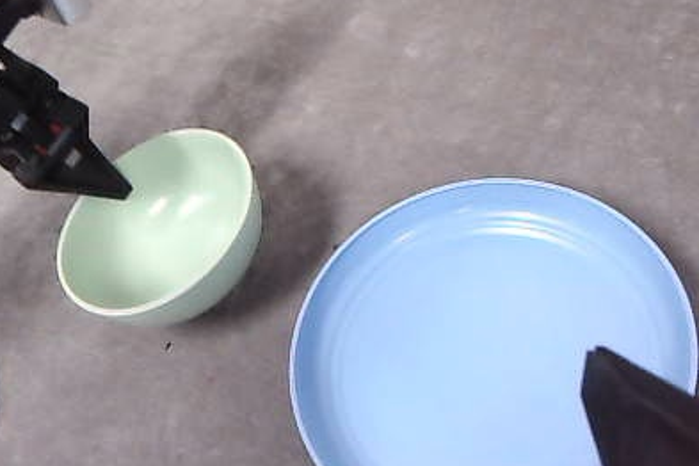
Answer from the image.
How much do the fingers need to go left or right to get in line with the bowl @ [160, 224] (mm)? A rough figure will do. Left: 85mm
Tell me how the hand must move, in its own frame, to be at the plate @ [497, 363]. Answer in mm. Right: 106mm, down: 162mm, forward: 243mm
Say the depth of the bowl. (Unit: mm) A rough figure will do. 534mm
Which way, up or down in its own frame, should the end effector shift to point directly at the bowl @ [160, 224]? Down
